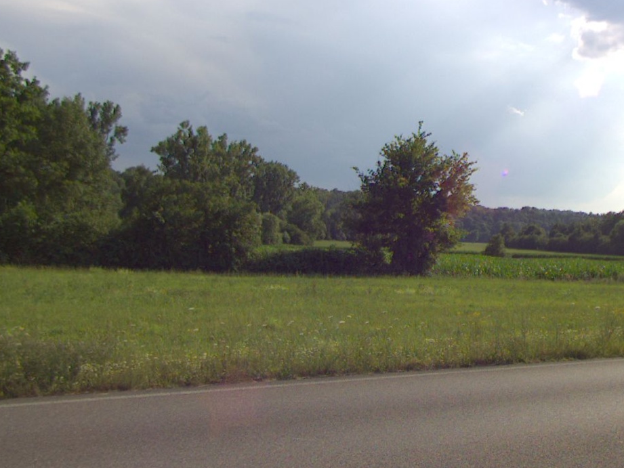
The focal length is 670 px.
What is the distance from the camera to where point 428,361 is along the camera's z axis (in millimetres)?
9821

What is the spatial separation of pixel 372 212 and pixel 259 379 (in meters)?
33.6

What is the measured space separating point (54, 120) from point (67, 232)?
7.67 metres

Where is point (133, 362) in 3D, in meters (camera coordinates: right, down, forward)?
(-2.13, 1.50, 8.28)

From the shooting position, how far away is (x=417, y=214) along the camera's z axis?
43470 millimetres

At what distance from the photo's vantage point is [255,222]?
4043 cm

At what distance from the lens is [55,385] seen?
7.72 m

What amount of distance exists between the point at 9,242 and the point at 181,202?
9.21m

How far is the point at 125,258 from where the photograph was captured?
38127 millimetres

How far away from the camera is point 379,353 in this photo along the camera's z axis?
992 cm

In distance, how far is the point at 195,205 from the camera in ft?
131

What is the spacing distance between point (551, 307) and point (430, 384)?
36.9 ft

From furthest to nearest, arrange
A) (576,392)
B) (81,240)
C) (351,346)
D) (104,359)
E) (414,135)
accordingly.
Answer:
(414,135) → (81,240) → (351,346) → (104,359) → (576,392)

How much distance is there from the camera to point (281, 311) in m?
14.4

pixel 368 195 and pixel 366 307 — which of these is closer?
pixel 366 307

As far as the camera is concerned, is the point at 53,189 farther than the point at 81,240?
Yes

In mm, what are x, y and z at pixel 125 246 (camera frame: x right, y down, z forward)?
(-10130, 743, 38163)

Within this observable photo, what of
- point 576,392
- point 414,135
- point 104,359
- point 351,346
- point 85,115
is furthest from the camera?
point 85,115

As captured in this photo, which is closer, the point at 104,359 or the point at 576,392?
the point at 576,392

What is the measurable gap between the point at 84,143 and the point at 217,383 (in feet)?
122

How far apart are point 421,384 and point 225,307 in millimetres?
7814

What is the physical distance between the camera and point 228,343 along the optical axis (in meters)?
10.3

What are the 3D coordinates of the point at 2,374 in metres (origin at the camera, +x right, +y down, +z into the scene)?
(-3.31, 1.47, 7.54)
